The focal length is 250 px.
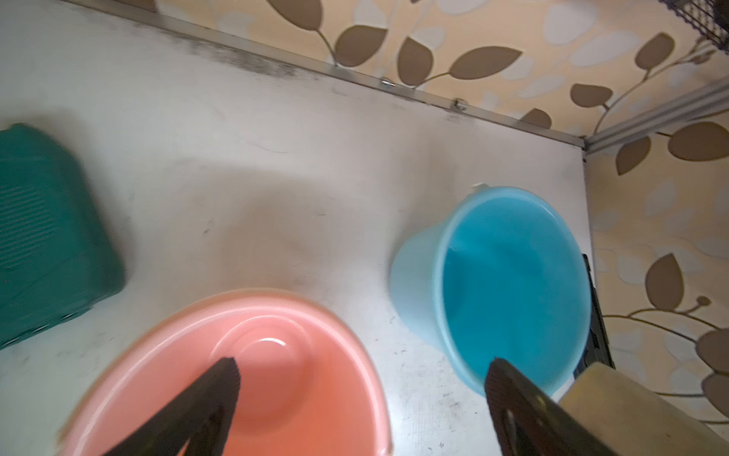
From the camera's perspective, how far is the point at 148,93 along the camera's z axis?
0.35 m

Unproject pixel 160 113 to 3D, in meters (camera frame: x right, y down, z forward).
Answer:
(-0.284, -0.148, 0.356)

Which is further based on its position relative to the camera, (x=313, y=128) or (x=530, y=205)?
(x=313, y=128)

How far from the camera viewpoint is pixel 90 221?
28.3cm

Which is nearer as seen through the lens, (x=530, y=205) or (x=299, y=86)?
(x=530, y=205)

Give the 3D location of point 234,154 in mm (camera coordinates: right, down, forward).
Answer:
(-192, -100, 378)

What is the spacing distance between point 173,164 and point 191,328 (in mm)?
263

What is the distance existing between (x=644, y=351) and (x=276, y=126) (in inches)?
34.20

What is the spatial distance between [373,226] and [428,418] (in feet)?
1.00

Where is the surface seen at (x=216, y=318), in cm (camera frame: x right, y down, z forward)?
(-11.1, 6.5, 19.3)

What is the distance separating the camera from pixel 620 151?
1.984 ft

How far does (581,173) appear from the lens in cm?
61.4

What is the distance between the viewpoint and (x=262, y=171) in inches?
15.27

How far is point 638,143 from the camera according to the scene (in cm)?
57.7

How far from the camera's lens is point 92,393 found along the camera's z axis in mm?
162

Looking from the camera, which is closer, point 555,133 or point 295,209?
point 295,209

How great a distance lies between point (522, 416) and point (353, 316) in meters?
0.34

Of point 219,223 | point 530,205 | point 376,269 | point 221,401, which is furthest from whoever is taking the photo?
point 376,269

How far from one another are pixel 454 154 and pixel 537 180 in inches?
8.57

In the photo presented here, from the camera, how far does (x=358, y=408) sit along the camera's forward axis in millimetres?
236

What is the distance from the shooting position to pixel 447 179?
490 mm

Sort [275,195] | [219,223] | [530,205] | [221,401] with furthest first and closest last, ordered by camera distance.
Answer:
[275,195] → [219,223] → [530,205] → [221,401]

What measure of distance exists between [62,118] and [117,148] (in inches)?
2.62
